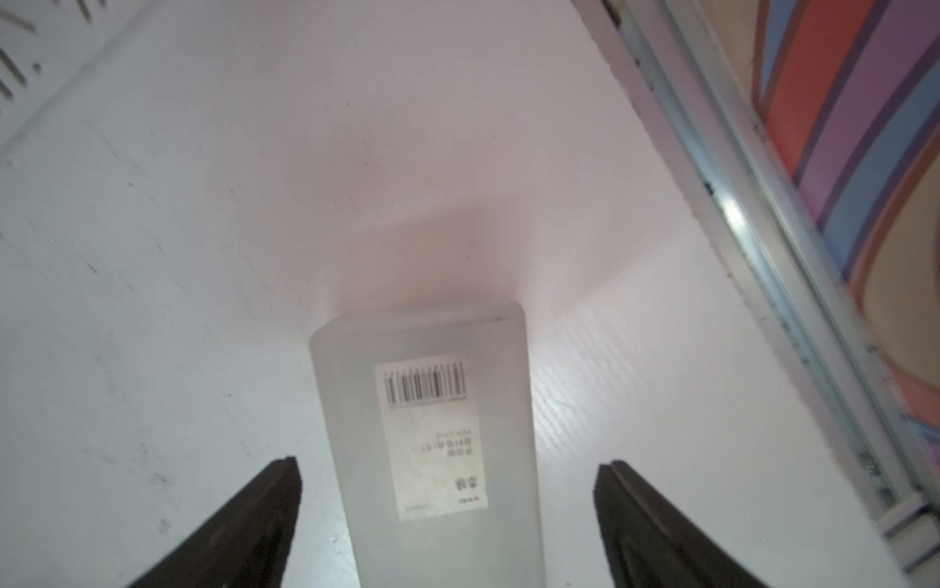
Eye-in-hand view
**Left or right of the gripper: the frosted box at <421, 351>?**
left

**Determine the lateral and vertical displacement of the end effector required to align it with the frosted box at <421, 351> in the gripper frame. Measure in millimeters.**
12 left and 23 up

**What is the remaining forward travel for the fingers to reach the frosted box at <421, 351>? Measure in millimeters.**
27

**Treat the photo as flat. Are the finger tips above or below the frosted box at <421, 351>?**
below

